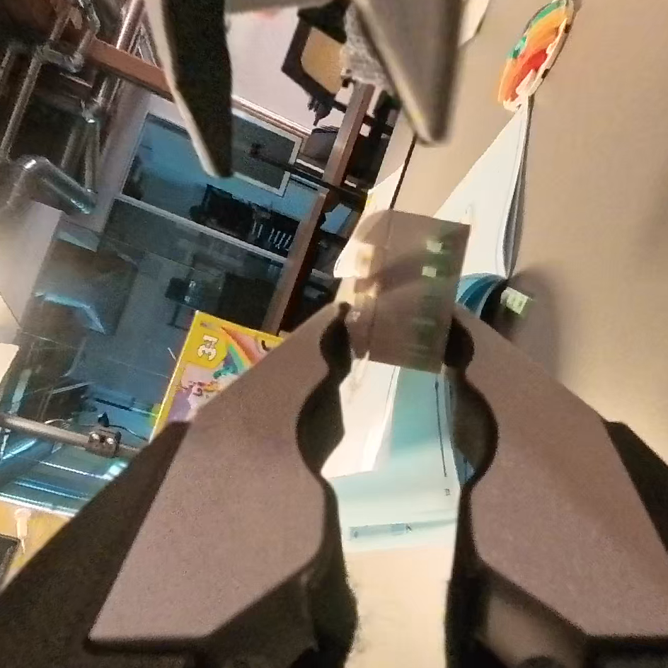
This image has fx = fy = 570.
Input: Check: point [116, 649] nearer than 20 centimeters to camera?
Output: yep
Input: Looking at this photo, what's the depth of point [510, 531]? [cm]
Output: 7.2 centimeters
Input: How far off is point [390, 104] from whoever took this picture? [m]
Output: 2.420 meters
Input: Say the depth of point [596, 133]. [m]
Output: 0.232 meters
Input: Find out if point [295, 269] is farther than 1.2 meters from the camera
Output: yep
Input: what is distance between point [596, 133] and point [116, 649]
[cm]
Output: 24.6 centimeters
